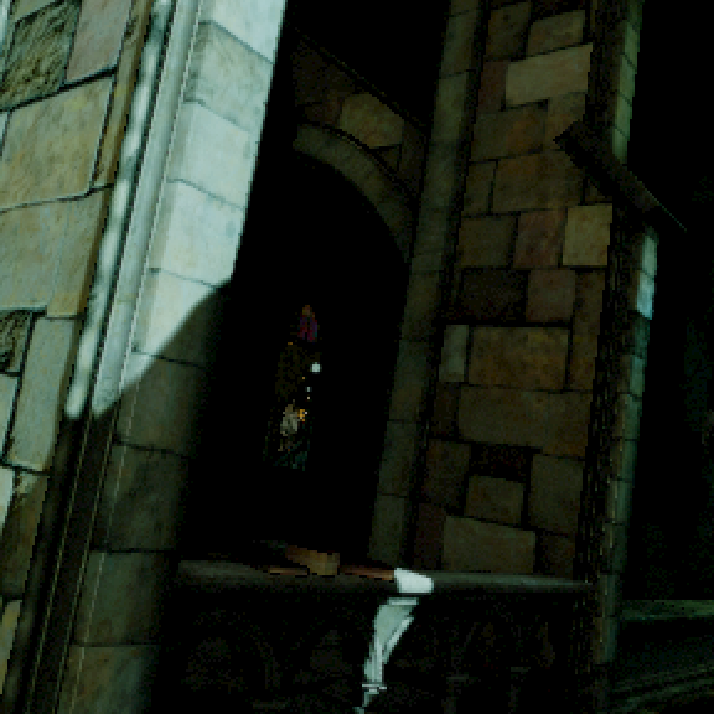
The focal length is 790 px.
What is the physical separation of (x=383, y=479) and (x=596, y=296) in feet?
10.2

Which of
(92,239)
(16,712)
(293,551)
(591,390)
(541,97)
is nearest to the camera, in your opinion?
(16,712)

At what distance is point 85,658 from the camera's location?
3389 millimetres

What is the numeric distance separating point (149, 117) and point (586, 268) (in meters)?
5.88

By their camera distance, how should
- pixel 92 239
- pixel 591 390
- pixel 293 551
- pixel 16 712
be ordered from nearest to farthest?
pixel 16 712, pixel 92 239, pixel 293 551, pixel 591 390

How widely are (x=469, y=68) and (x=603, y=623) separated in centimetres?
646

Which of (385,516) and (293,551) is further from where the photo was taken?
(385,516)

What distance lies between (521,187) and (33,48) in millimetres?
5956

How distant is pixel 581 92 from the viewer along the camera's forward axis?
9007 mm

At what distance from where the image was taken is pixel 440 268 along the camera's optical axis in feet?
31.4

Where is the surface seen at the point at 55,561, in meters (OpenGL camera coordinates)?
(-1.35, -0.91, -3.46)

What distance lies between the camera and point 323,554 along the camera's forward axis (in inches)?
190

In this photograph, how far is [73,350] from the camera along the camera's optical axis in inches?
145

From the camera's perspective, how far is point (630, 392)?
829cm

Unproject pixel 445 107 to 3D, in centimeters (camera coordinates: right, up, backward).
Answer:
(106, 314, -1000)

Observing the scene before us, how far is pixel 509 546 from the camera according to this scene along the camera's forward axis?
8459 mm

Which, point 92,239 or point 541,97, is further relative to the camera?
point 541,97

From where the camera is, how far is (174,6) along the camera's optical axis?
3817 mm

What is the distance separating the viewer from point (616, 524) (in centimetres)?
809

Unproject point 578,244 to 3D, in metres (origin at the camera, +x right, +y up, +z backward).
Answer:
(2.29, 1.21, -8.67)

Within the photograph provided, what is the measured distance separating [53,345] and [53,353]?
0.04 metres

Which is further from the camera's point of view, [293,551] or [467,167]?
[467,167]

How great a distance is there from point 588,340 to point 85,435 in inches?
239
